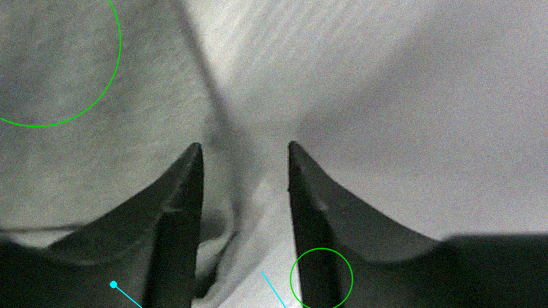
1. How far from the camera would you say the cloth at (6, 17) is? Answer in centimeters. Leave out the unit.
16.9
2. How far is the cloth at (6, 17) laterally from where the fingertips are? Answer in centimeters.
left 8.9
